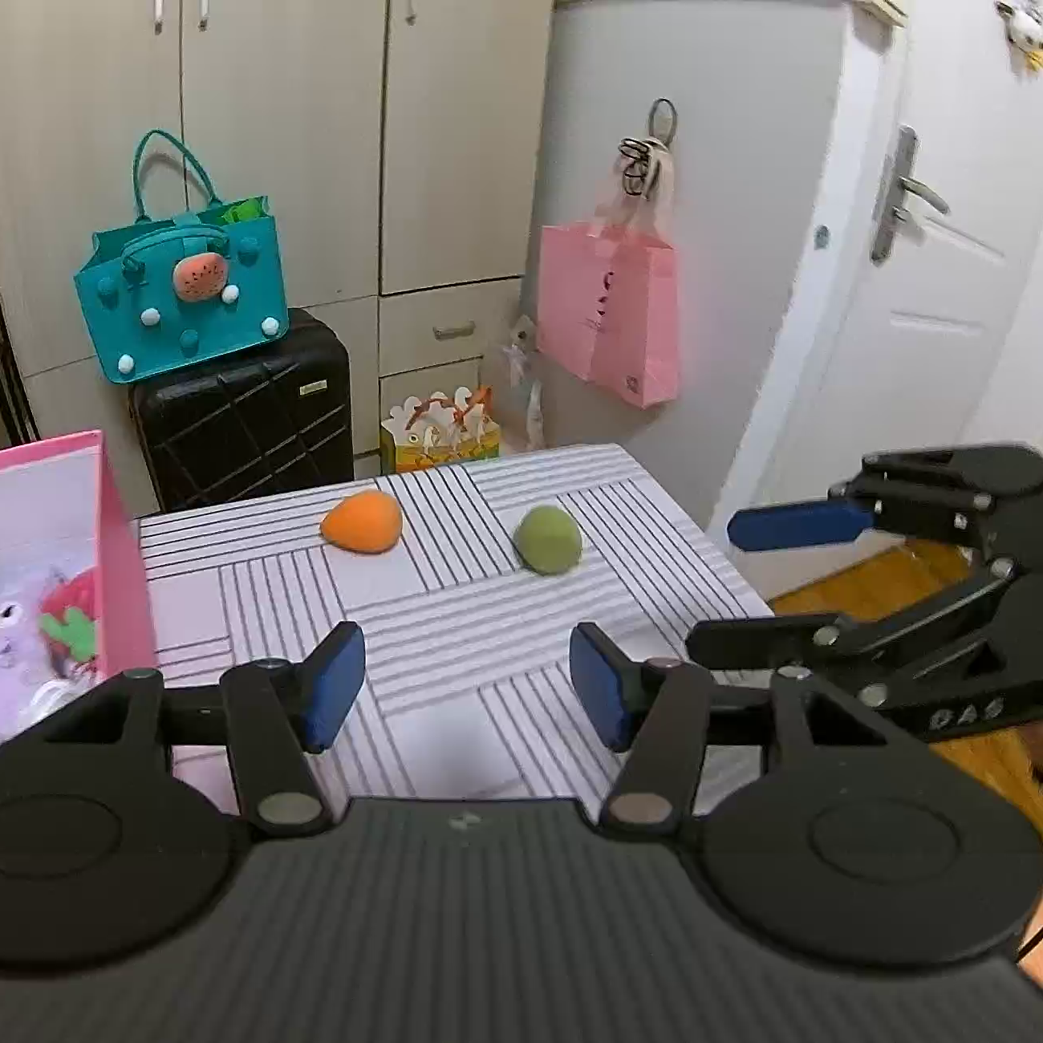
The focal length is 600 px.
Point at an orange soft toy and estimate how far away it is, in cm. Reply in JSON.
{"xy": [363, 522], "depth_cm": 38.0}
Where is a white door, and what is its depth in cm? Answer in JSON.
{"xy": [936, 282], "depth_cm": 77.3}
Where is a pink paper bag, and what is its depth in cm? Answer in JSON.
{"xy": [611, 310], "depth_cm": 93.8}
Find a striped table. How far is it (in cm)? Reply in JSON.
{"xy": [447, 610], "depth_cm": 36.3}
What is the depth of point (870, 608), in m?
1.227
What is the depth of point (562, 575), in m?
0.394
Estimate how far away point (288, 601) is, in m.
0.355
